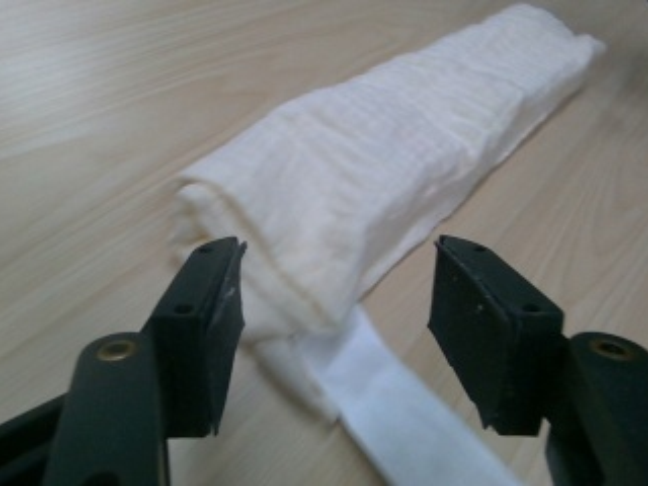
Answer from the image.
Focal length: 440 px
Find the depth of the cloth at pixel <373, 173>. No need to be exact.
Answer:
~17 cm
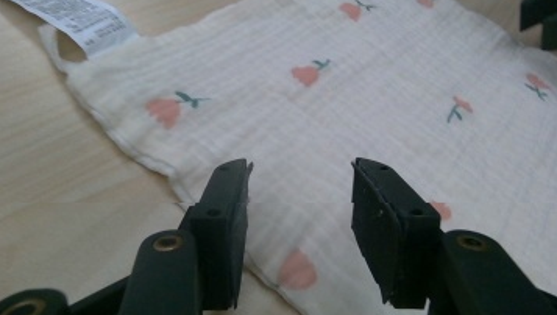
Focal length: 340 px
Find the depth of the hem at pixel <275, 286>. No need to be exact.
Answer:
~12 cm
